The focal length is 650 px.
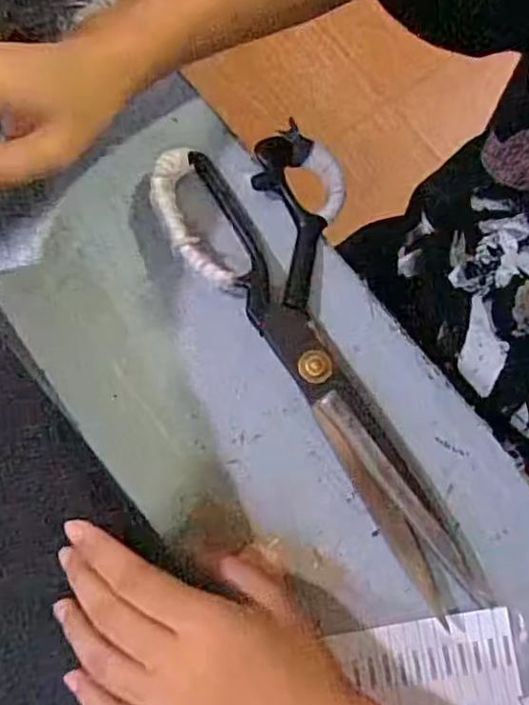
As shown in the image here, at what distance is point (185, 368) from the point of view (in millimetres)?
378

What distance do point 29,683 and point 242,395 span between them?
0.584 ft

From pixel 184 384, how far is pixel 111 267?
3.31 inches

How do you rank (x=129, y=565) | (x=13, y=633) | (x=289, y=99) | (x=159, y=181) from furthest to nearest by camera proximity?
(x=289, y=99), (x=159, y=181), (x=13, y=633), (x=129, y=565)

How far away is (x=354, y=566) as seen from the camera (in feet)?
1.14

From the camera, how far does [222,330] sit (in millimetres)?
377

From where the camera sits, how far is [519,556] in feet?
1.13

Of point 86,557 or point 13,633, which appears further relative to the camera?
point 13,633

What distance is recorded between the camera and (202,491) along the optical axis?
1.184 ft

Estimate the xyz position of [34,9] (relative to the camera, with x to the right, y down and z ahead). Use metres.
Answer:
(-0.123, -0.187, 0.365)

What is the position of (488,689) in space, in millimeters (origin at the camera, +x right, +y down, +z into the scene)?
(116, 173, 329)

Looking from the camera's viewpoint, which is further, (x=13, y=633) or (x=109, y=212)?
(x=109, y=212)

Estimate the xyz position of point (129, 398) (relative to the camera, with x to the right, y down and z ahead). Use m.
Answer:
(-0.074, 0.026, 0.375)

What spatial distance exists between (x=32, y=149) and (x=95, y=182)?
9.9 cm

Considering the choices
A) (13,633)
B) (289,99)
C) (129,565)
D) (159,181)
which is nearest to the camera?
(129,565)

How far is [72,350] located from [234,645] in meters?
0.18

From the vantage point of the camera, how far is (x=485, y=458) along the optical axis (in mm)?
355

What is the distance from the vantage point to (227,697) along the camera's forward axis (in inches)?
10.89

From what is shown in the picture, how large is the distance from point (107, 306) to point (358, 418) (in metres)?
0.16

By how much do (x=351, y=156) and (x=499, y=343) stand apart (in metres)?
0.88

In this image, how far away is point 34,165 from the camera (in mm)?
313

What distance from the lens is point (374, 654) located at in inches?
13.26

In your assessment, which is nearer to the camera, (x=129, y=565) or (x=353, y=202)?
(x=129, y=565)
